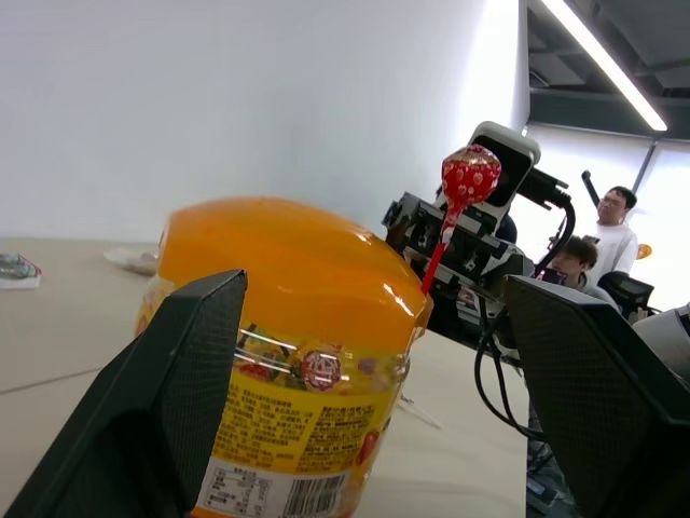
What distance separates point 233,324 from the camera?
9.7 centimetres

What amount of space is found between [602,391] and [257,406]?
0.119 m

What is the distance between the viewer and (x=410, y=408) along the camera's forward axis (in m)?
0.546

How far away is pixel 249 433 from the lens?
0.518ft

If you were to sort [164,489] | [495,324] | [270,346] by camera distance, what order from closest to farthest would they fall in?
[164,489], [270,346], [495,324]

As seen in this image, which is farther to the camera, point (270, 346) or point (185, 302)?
point (270, 346)

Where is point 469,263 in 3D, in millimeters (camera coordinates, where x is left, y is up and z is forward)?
(-74, -1, 256)

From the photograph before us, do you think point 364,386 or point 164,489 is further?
point 364,386

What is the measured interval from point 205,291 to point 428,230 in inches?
7.49

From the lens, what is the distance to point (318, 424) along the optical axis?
163mm

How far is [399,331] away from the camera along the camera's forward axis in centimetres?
17.3

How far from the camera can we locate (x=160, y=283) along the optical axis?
160mm

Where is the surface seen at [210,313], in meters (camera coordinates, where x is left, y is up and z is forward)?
(0.025, -0.010, 0.078)

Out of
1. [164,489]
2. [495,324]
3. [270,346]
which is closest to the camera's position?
[164,489]

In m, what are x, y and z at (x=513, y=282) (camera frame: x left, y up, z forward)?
(-0.040, -0.005, 0.102)

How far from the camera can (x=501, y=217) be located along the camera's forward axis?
25.5 centimetres

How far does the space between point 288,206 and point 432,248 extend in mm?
96

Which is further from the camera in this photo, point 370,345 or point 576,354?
point 370,345

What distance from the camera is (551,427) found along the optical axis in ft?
0.266

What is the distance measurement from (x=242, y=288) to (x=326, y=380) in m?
0.069

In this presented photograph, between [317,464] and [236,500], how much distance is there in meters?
0.034

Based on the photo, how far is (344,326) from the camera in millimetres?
161
